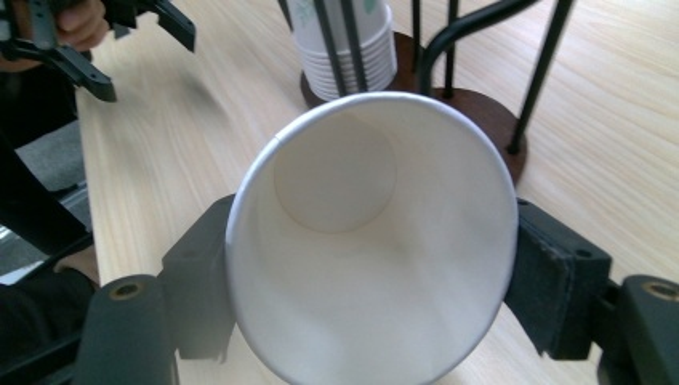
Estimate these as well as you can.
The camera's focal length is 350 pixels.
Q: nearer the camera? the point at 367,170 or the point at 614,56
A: point at 367,170
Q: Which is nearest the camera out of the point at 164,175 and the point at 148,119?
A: point at 164,175
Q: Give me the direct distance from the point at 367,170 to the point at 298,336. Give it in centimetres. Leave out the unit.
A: 6.8
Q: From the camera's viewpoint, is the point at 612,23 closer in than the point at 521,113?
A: No
